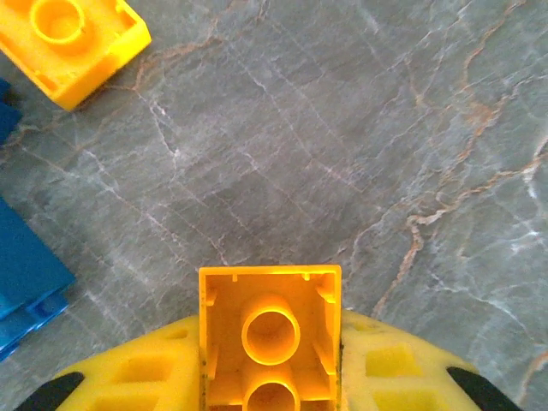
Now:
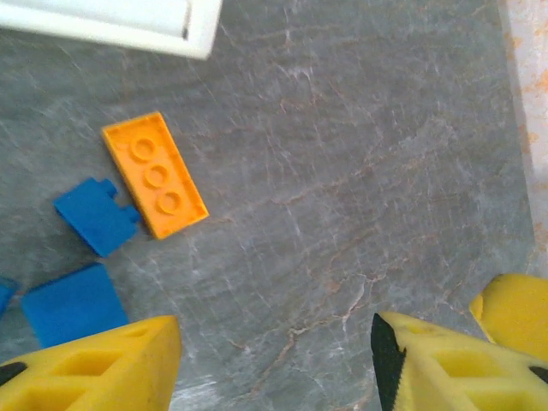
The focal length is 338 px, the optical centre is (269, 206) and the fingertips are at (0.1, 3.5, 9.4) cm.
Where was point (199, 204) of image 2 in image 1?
[119, 7]
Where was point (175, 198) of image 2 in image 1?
[68, 10]
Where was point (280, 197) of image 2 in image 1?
out of view
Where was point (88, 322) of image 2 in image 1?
out of view
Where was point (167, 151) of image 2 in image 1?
out of view
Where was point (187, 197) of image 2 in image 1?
[92, 2]
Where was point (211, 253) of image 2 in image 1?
[196, 110]
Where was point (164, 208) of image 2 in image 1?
[51, 36]
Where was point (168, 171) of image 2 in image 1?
out of view
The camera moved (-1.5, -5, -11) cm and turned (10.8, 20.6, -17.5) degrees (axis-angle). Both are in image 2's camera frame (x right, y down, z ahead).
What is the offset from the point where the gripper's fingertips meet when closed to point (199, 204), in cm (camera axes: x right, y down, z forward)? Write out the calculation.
In image 1: (119, 7)
Lens distortion: small
With the camera's turn undone = (119, 7) rotated by (-10.8, -20.6, 17.5) degrees = (42, -4)
Shift in y = -4 − 204 = -208 px
Pixels from centre = -4 − 206 = -210 px
Depth = (focal length × move down − pixels from centre × move ahead) ÷ shift = (338 × (-5) − (-210) × (-11)) ÷ (-208) = (-1690 − 2310) ÷ (-208) = -4000 ÷ (-208) = 19.2 cm
Right of the camera = (x − centre x) × depth ÷ focal length = (199 − 269) × 19.2 ÷ 338 = -4.0 cm
Down from the camera = (y − centre y) × depth ÷ focal length = (204 − 206) × 19.2 ÷ 338 = -0.1 cm
From the fingertips = (right, down, depth) − fingertips = (-4.0, -0.1, 19.2) − (0.1, 3.5, 9.4) = (-4.1, -3.6, 9.8) cm
Is that point where the fingertips would close? no
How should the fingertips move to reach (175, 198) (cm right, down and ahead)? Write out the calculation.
In image 1: (68, 10)
Lens distortion: small
With the camera's turn undone = (68, 10) rotated by (-10.8, -20.6, 17.5) degrees = (-24, -32)
Shift in y = -32 − 198 = -230 px
Pixels from centre = -32 − 206 = -238 px
Depth = (focal length × move down − pixels from centre × move ahead) ÷ shift = (338 × (-5) − (-238) × (-11)) ÷ (-230) = (-1690 − 2618) ÷ (-230) = -4308 ÷ (-230) = 18.7 cm
Right of the camera = (x − centre x) × depth ÷ focal length = (175 − 269) × 18.7 ÷ 338 = -5.2 cm
Down from the camera = (y − centre y) × depth ÷ focal length = (198 − 206) × 18.7 ÷ 338 = -0.4 cm
From the fingertips = (right, down, depth) − fingertips = (-5.2, -0.4, 18.7) − (0.1, 3.5, 9.4) = (-5.3, -3.9, 9.3) cm
Is that point where the fingertips would close? no
